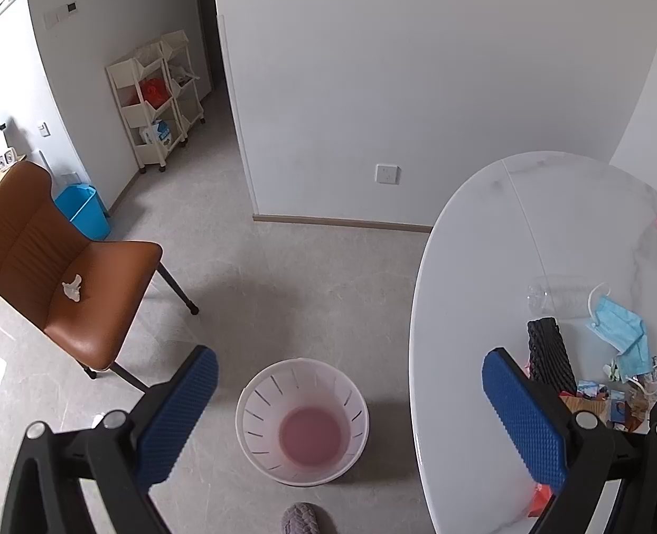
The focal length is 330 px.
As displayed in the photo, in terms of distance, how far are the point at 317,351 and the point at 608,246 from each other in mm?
1012

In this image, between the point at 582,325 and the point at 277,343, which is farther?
the point at 277,343

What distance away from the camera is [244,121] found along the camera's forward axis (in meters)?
1.15

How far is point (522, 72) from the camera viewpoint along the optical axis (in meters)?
0.79

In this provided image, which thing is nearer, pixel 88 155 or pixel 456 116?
pixel 456 116

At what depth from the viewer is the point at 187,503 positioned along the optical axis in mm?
844

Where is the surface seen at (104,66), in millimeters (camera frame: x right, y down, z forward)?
(-1370, -1182, 1316)

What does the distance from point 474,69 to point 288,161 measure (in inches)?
31.54

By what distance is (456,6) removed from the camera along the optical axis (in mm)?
675

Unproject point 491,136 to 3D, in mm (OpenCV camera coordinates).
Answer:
(593, -484, 1020)

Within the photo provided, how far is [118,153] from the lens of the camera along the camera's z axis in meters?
1.70

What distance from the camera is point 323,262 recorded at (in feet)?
4.77

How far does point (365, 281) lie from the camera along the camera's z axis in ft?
4.55

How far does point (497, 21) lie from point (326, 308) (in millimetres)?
1229

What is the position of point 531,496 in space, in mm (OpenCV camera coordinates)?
(245, 288, 269)

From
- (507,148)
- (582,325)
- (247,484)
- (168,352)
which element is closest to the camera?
(582,325)

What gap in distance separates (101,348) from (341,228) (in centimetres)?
117.5

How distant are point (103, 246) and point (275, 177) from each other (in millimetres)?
770

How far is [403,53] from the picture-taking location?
0.85m

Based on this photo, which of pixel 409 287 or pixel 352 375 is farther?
pixel 409 287

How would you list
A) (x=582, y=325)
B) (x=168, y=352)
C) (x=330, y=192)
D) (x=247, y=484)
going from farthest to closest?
(x=330, y=192), (x=168, y=352), (x=247, y=484), (x=582, y=325)

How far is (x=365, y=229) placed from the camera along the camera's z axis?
1.57 metres

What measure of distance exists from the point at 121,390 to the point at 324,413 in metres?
0.95
